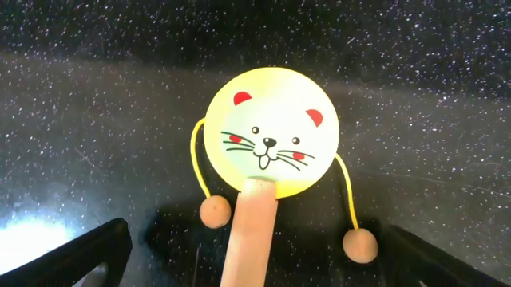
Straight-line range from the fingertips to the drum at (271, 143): 1.3 inches.
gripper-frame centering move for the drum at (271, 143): 0.2 inches right / 1.2 inches up.
